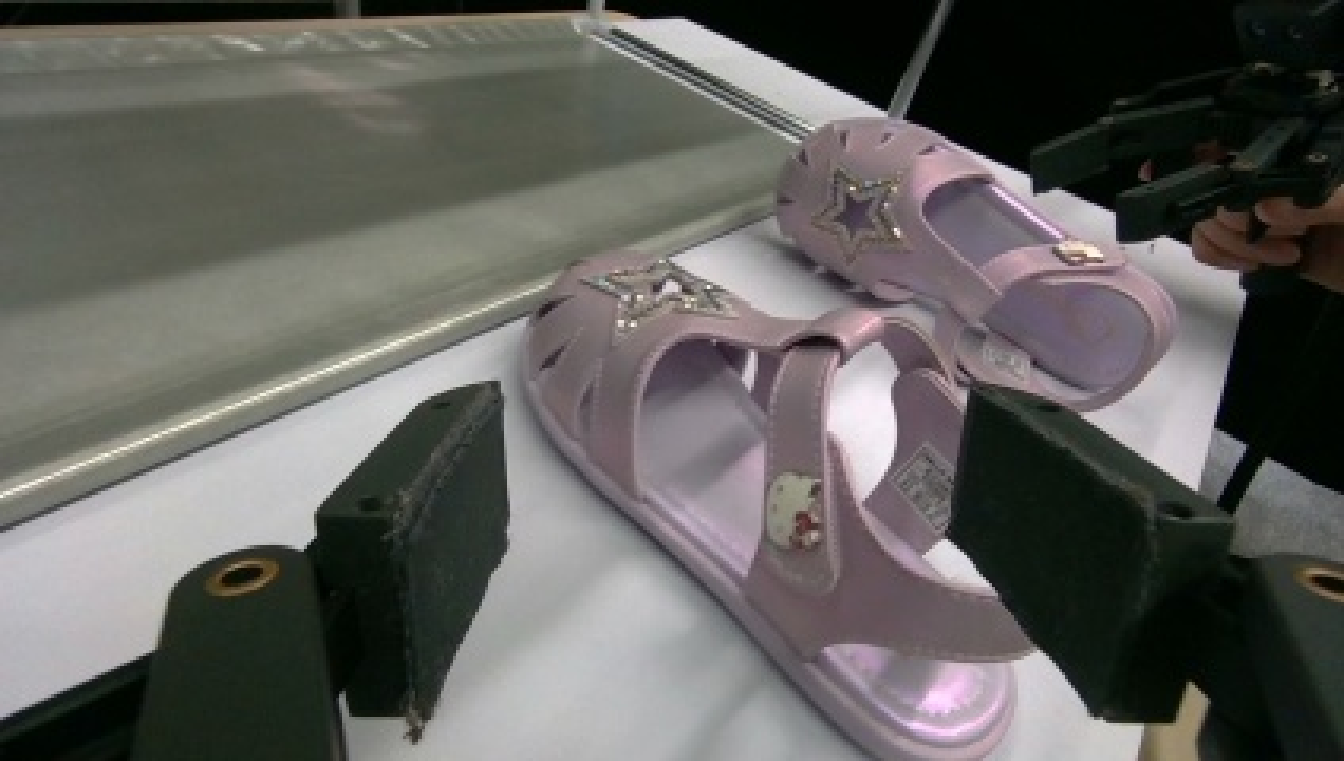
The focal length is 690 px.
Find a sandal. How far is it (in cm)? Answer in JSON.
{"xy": [679, 382], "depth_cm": 22.3}
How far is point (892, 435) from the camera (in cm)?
24.8
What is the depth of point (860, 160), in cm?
28.6
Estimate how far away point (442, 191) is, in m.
0.30
